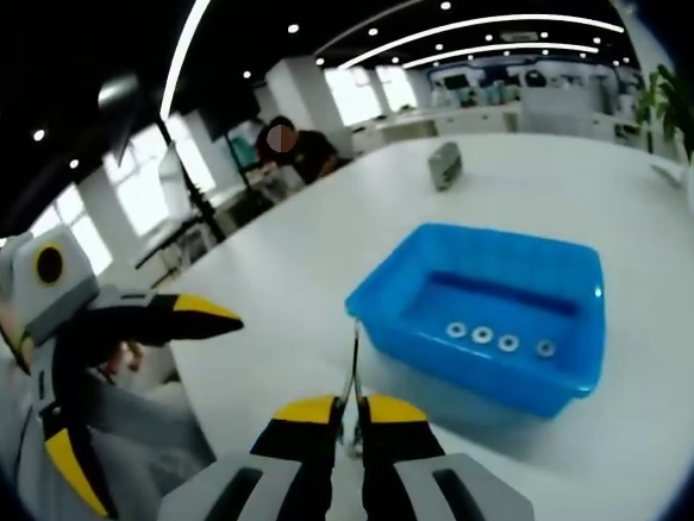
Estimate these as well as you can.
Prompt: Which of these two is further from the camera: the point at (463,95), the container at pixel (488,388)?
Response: point at (463,95)

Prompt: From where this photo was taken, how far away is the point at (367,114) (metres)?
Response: 4.73

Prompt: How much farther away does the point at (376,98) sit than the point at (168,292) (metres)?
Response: 4.31

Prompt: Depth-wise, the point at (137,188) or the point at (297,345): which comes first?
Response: point at (297,345)

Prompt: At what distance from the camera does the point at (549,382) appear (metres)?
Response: 0.08

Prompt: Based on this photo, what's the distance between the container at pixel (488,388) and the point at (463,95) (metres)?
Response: 5.60

